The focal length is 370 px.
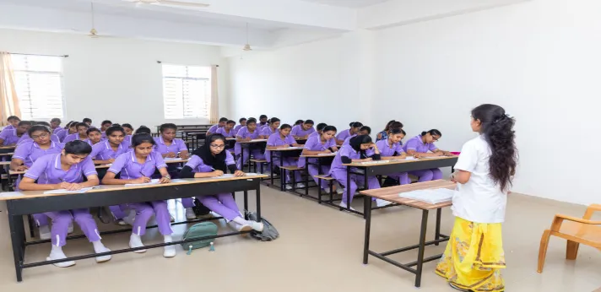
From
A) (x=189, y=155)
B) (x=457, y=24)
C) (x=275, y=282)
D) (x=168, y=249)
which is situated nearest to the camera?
(x=275, y=282)

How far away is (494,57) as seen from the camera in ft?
18.0

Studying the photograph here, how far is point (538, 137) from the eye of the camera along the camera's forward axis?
5094 mm

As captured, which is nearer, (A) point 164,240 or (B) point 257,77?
(A) point 164,240

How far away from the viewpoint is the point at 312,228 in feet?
12.7

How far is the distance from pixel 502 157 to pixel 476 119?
0.27m

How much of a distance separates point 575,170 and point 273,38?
727cm

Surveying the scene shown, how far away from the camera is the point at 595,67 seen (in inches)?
177

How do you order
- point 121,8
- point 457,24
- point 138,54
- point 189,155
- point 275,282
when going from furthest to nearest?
point 138,54 → point 121,8 → point 457,24 → point 189,155 → point 275,282

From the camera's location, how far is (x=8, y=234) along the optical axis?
3.71 metres

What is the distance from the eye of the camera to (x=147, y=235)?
11.8 ft

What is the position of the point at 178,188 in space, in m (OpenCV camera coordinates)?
(-0.99, 0.35, 3.05)

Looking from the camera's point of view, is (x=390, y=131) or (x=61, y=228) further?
(x=390, y=131)

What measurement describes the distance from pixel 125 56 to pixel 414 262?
10177 millimetres

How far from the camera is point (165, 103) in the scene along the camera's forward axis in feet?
37.2

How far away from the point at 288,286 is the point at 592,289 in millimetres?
2063

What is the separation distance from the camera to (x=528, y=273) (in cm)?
279

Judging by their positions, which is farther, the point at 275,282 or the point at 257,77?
the point at 257,77

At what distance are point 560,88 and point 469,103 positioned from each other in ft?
4.07

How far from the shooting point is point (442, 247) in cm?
331

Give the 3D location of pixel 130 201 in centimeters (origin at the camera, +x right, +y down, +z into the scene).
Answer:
(-131, 42, 288)

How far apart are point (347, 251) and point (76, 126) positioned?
207 inches

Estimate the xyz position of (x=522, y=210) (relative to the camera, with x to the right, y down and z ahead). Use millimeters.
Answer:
(2709, 786, 4562)
